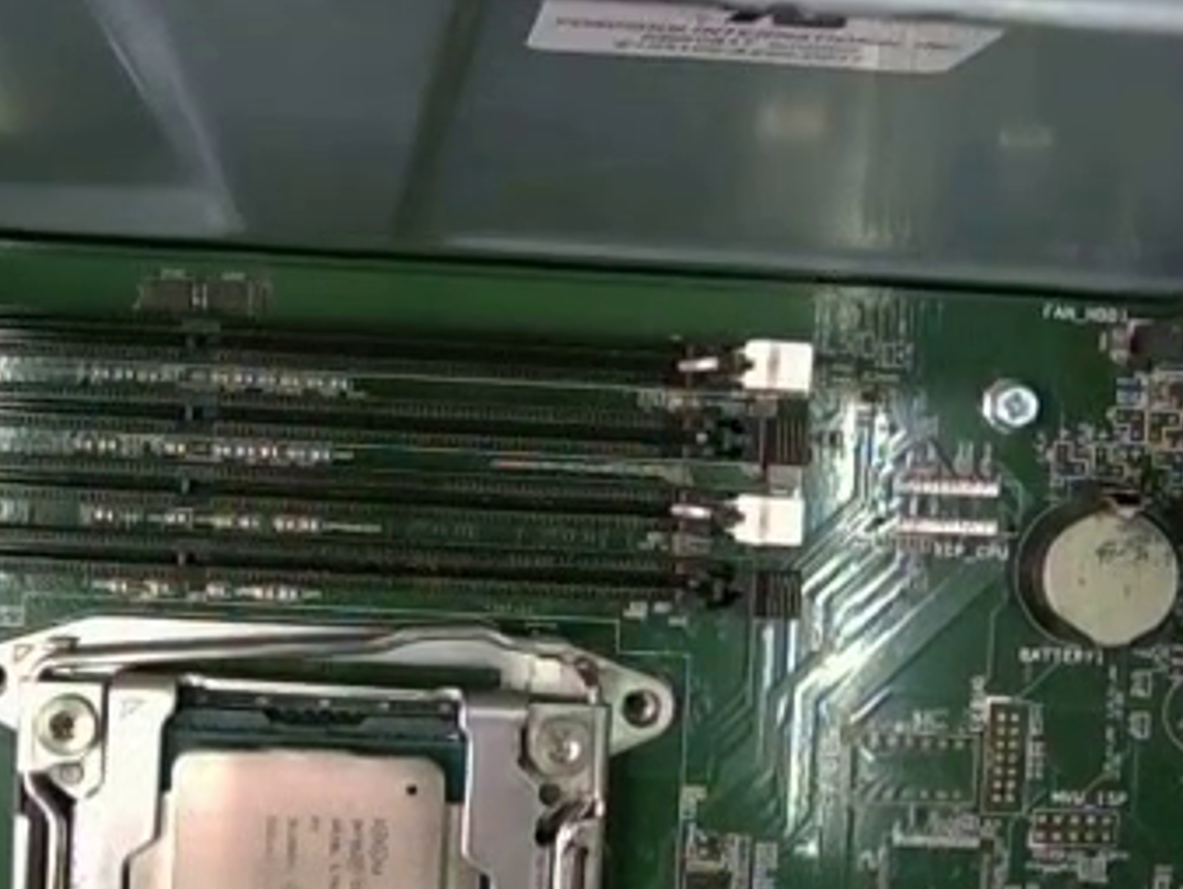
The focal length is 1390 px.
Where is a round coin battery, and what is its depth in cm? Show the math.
Location: (1104, 568)
Opposite edges: (1015, 542), (1177, 596)
Apparent size = sqrt((1177 - 1015)^2 + (596 - 542)^2) = 171 px
Real size: about 2.4 cm
Distance from the camera = focal length * real size / apparent size = 1390 * 2.4 / 171 = 19.5 cm
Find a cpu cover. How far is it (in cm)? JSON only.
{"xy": [313, 722], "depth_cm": 19.7}
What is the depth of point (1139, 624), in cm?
19.8
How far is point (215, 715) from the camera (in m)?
0.197
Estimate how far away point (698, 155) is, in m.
0.132
